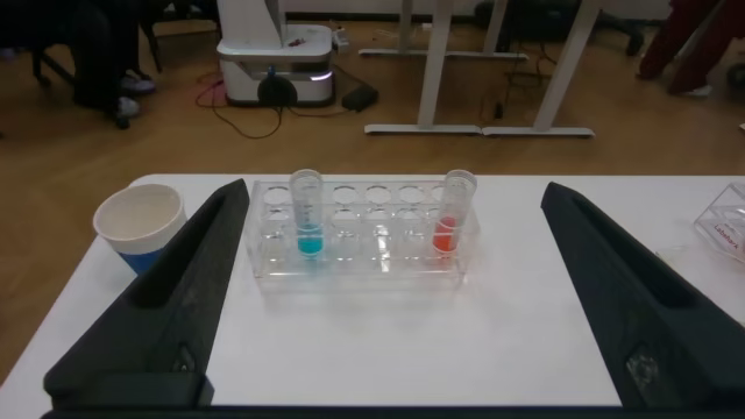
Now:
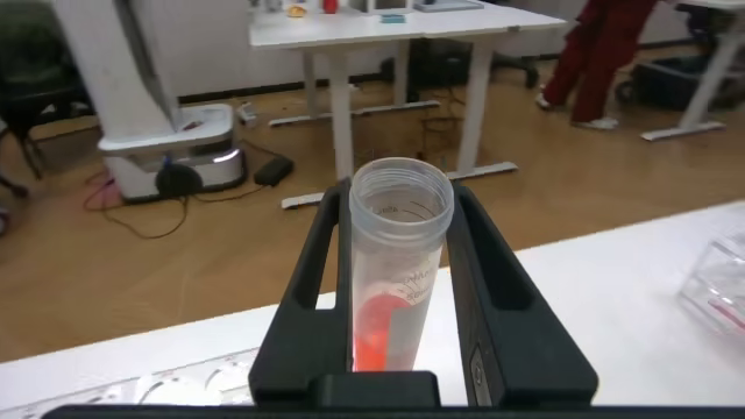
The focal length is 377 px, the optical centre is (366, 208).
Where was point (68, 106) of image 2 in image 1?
[186, 8]
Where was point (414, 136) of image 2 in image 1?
[497, 88]
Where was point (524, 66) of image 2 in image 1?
[629, 31]
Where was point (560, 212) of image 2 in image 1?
hidden
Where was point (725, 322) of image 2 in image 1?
[721, 241]
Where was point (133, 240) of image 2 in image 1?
[237, 137]
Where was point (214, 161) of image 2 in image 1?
[310, 79]
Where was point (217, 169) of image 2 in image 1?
[311, 87]
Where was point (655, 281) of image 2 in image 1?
[682, 211]
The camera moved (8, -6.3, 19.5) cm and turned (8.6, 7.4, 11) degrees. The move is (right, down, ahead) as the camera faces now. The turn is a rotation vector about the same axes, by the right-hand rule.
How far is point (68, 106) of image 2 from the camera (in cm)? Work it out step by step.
In image 1: (186, 8)
Lens distortion: small
Corrected for the turn = (186, 8) rotated by (-8.6, -7.4, -11) degrees = (104, 105)
Parallax in x = 104 - 68 = 36 px
Pixels from centre = 104 - 366 = -262 px
Depth = (focal length · move right - pixels from centre · move ahead) / parallax = (377 · 8 - (-262) · 19.5) / 36 = (3016 - (-5109)) / 36 = 8125 / 36 = 225.7 cm
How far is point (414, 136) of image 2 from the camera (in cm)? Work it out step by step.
In image 1: (497, 88)
Lens distortion: small
Corrected for the turn = (497, 88) rotated by (-8.6, -7.4, -11) degrees = (423, 134)
Parallax in x = 423 - 414 = 9 px, too small to triangulate
Estimated depth ≈ 227.9 cm
